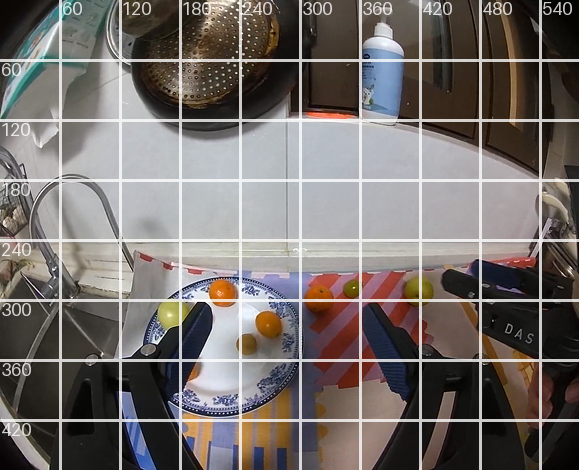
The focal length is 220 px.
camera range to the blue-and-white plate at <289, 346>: 25.7 cm
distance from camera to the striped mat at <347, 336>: 27.8 cm
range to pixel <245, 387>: 21.3 cm
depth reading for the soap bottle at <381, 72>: 20.3 cm
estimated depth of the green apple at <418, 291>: 29.0 cm
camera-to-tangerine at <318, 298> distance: 29.8 cm
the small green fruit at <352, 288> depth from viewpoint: 32.4 cm
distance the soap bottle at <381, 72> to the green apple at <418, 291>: 31.7 cm
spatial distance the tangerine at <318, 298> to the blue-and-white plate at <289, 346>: 7.9 cm
